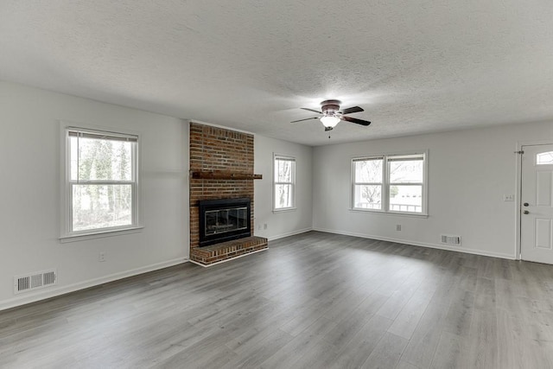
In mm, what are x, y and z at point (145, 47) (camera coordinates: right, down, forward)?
(-1091, -1145, 2115)

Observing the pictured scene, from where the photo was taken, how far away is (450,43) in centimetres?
202

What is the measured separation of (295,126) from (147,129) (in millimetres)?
2613

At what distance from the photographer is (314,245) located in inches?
227

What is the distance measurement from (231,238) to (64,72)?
3.69 m

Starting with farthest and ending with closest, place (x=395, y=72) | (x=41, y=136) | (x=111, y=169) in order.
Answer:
(x=111, y=169) → (x=41, y=136) → (x=395, y=72)

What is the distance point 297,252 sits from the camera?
520 centimetres

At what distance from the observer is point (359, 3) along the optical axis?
158 centimetres

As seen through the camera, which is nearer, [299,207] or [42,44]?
[42,44]

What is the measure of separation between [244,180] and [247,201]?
1.60 feet

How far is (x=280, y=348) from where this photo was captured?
2205 mm

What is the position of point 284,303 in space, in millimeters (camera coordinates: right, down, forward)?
(98, 1421, 3025)

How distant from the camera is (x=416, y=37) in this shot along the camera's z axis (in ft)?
6.38

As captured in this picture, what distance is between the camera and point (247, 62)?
2389 millimetres

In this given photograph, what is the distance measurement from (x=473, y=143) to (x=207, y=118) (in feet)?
17.3

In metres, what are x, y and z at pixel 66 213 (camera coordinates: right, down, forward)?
(-2.73, 0.37, 3.30)

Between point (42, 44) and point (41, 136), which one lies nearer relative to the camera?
point (42, 44)

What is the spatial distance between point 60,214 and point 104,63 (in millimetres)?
2090

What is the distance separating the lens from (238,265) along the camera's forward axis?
4.36 m

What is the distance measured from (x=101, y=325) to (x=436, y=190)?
6.22 metres

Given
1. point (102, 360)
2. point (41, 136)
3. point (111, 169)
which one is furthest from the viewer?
point (111, 169)

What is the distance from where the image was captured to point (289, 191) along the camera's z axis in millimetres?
6992

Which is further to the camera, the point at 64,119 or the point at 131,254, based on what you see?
the point at 131,254
